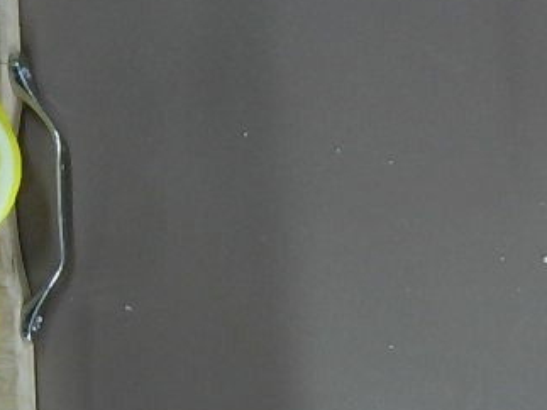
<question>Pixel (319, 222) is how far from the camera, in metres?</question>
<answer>~0.326 m</answer>
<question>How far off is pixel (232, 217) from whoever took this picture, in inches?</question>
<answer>~13.1 in</answer>
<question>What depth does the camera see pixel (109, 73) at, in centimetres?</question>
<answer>~33.8 cm</answer>
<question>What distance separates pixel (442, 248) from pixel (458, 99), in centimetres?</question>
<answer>~6.2 cm</answer>
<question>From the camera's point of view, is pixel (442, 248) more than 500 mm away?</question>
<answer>no</answer>
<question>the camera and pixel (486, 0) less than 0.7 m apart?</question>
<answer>yes</answer>
